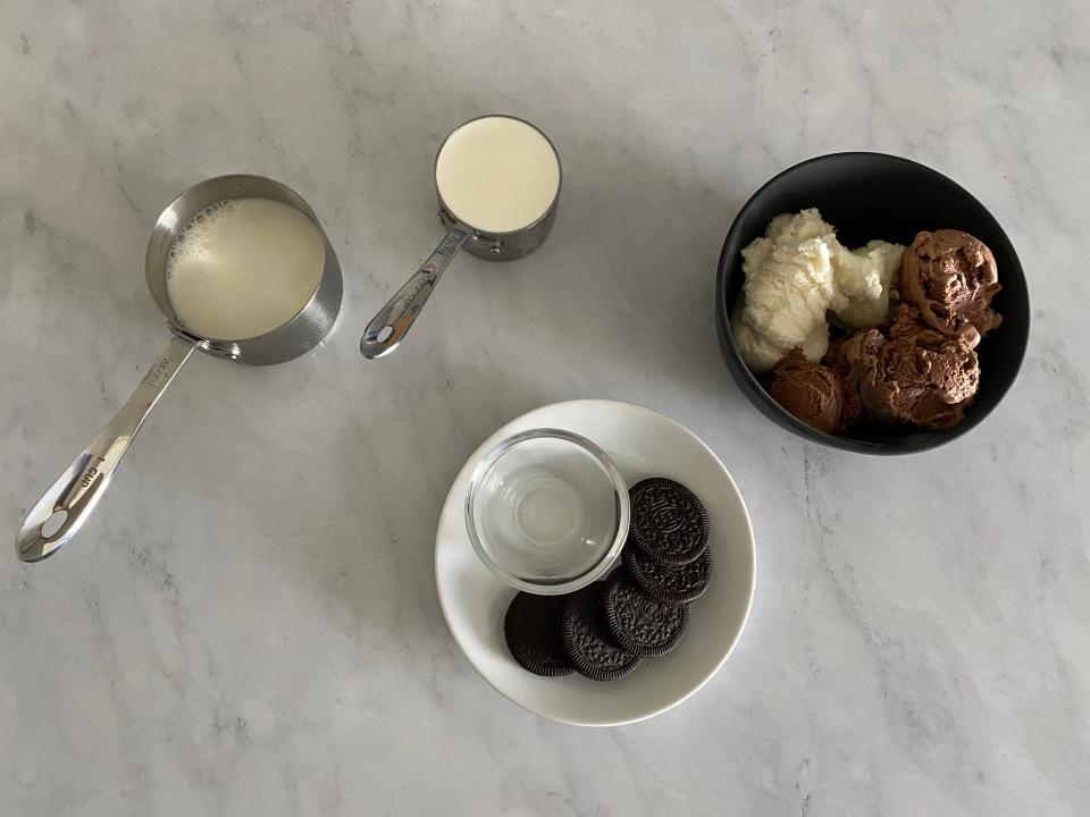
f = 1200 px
- distance camera the black ceramic bowl at [890, 219]
Roughly is fine.
- roughly 26 inches
- To pick up the stainless steel measuring cup at [183, 343], how wide is it across? Roughly is fine.
- roughly 3 inches
- Check the length of the stainless steel measuring cup at [183, 343]. Roughly is fine.
- roughly 9 inches
